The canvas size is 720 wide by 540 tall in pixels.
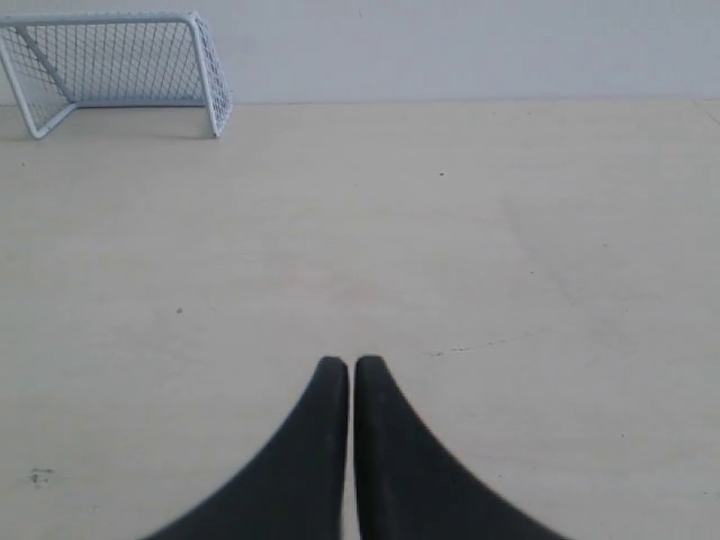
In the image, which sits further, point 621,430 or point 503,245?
point 503,245

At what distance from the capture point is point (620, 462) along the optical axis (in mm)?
291

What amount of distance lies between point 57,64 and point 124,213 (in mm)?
255

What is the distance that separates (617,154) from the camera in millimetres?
549

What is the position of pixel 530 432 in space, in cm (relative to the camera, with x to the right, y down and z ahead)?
(9.4, 10.2, 30.6)

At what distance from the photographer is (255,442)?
0.306 meters

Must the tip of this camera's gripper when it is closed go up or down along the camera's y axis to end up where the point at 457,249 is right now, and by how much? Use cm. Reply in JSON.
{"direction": "up", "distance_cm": 3.0}

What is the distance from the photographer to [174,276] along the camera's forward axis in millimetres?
418

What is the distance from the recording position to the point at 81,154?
1.889 ft

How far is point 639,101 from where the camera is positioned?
2.127 ft

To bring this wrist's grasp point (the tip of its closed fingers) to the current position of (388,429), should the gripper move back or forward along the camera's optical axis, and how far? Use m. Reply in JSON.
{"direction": "back", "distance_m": 0.035}

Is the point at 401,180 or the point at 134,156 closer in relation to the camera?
the point at 401,180

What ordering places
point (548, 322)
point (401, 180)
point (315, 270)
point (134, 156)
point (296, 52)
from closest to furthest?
point (548, 322) → point (315, 270) → point (401, 180) → point (134, 156) → point (296, 52)

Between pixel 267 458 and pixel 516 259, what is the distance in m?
0.372

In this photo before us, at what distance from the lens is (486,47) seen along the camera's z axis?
617 mm

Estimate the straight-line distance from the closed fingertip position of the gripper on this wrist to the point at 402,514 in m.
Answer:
0.057

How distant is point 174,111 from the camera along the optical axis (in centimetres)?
65.5

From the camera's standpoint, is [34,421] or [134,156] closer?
[34,421]

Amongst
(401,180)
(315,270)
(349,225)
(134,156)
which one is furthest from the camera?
(134,156)

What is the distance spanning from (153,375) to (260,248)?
135 mm

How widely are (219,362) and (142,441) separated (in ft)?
0.207

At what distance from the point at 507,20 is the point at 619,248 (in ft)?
0.974

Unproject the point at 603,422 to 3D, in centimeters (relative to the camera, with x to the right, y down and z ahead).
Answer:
(13.6, 9.7, 31.0)

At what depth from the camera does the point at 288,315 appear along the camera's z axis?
0.381 metres

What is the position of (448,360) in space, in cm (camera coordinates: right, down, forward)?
(5.6, 7.1, 34.7)

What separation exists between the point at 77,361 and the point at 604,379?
0.325 meters

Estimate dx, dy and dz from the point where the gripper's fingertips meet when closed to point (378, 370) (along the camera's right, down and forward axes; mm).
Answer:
(5, -8, -13)
